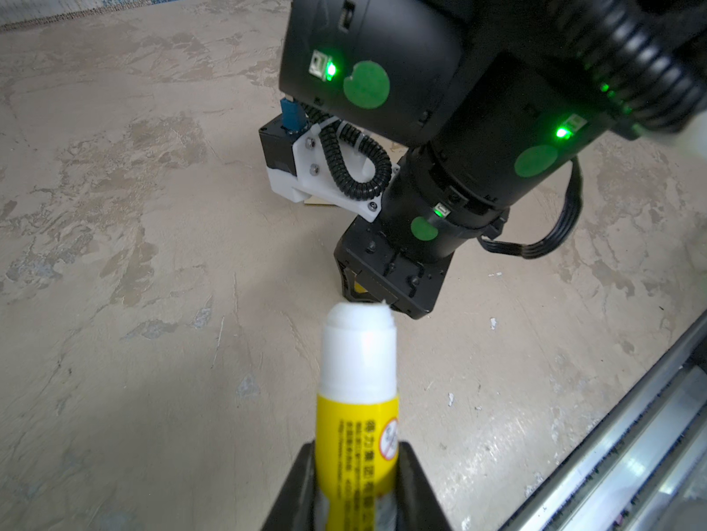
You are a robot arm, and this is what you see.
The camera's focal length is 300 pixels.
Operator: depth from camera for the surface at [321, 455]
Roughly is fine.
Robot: 3in or so.
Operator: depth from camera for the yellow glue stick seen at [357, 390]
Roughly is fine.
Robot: 3in or so.
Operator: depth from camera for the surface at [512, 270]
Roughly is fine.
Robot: 12in or so.
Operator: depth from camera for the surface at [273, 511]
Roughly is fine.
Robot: 3in or so.
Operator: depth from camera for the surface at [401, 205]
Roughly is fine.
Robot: 6in or so.
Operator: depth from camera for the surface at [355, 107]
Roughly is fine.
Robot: 4in or so.
